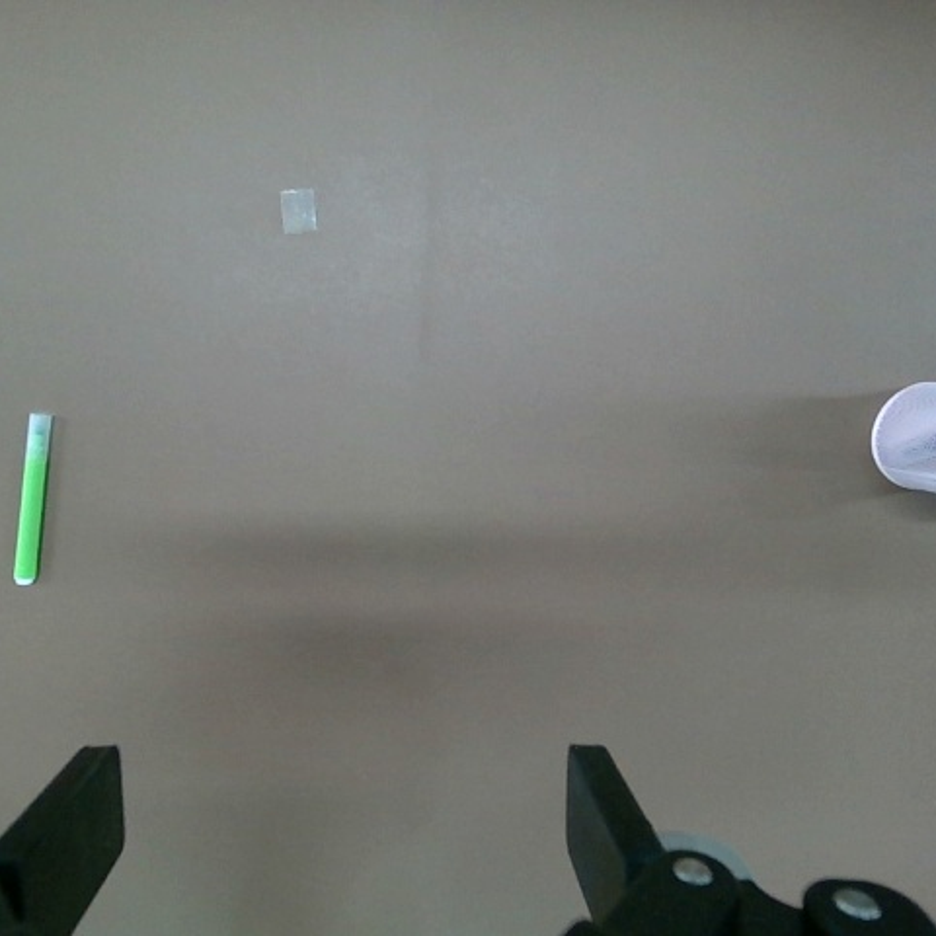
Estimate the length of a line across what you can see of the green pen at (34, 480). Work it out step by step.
Physical size: about 13.5 cm
Opposite edges: (25, 586), (41, 413)
Size in the image = sqrt((41 - 25)^2 + (586 - 413)^2) = 174 px
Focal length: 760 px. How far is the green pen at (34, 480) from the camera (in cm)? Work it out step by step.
Distance = focal length * physical size / size in the image = 760 * 13.5 / 174 = 59.0 cm
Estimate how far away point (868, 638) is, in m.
0.589
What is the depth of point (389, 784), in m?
0.608
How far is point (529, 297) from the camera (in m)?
0.551
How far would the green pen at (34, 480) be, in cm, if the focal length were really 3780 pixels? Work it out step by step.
Distance = focal length * physical size / size in the image = 3780 * 13.5 / 174 = 293.3 cm
